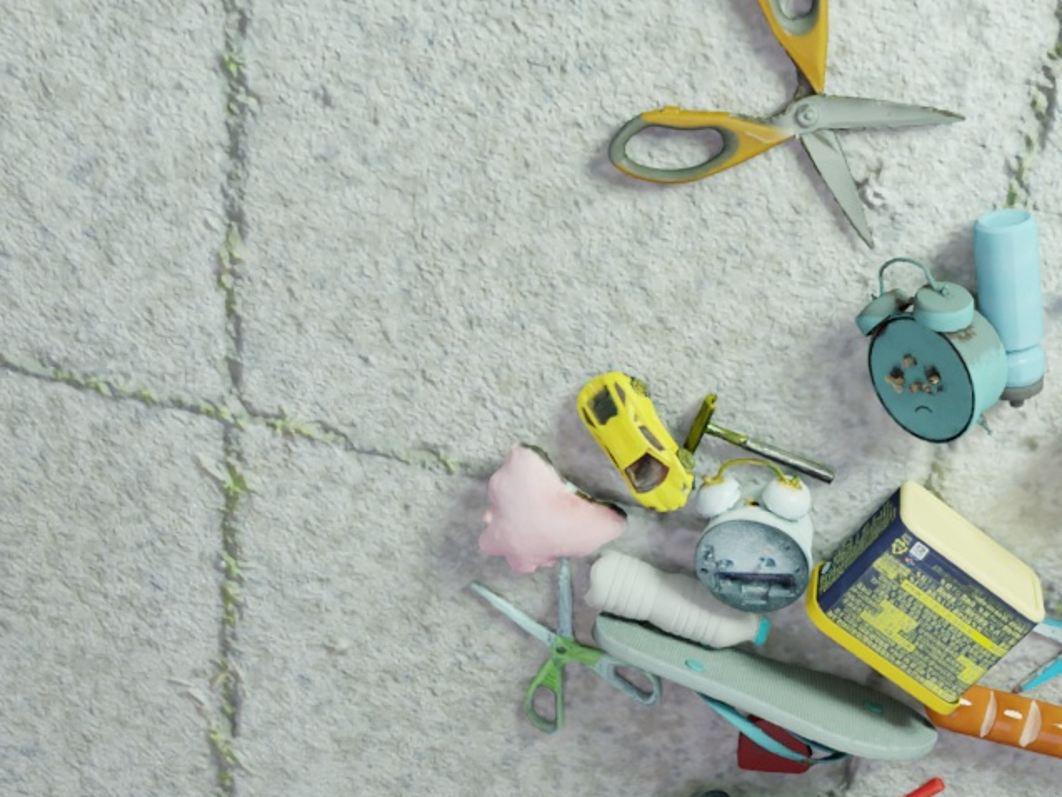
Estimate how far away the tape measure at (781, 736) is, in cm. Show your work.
Edges: (735, 749), (809, 749)
Real size parallel to the image plane ≈ 5.7 cm
Size in pixels = 809 − 735 = 74 px
Focal length ≈ 1530 px
Depth = focal length × real size ÷ size in pixels = 1530 × 5.7 ÷ 74 = 117.9 cm
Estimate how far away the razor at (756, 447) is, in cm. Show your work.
Edges: (704, 398), (833, 482)
Real size parallel to the image plane ≈ 10.7 cm
Size in pixels = √((833 − 704)² + (482 − 398)²) = 154 px
Depth = focal length × real size ÷ size in pixels = 1530 × 10.7 ÷ 154 = 106.3 cm
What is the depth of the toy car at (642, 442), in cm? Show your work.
Edges: (594, 377), (681, 508)
Real size parallel to the image plane ≈ 10.8 cm
Size in pixels = √((681 − 594)² + (508 − 377)²) = 157 px
Depth = focal length × real size ÷ size in pixels = 1530 × 10.8 ÷ 157 = 105.2 cm
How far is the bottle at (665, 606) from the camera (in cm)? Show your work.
Edges: (588, 575), (768, 633)
Real size parallel to the image plane ≈ 13.8 cm
Size in pixels = √((768 − 588)² + (633 − 575)²) = 189 px
Depth = focal length × real size ÷ size in pixels = 1530 × 13.8 ÷ 189 = 111.7 cm
